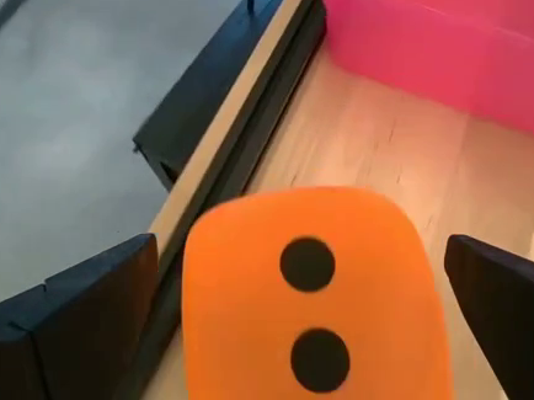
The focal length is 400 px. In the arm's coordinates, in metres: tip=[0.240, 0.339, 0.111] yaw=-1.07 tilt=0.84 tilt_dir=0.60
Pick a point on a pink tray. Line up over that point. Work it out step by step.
Pink tray: pixel (510, 36)
Spot straight below the gripper: (299, 273)
Error right in the picture ≈ 0.104 m
Error up in the picture ≈ 0.112 m
Picture right, in the arm's axes = (cos(yaw), sin(yaw)) = (cos(-1.07), sin(-1.07)) = (0.480, -0.877)
Picture up, in the arm's axes = (-sin(yaw), cos(yaw)) = (0.877, 0.480)
Move = error right × picture right + error up × picture up = 0.104 × (0.480, -0.877) + 0.112 × (0.877, 0.480) = (0.148, -0.037) m
New position = tip + move = (0.240, 0.339) + (0.148, -0.037) = (0.388, 0.302) m
Distance to move = √(0.148² + (-0.037)²) = 0.153 m
Already lined up (within 0.02 m)? 0.153 ≥ 0.02, so no
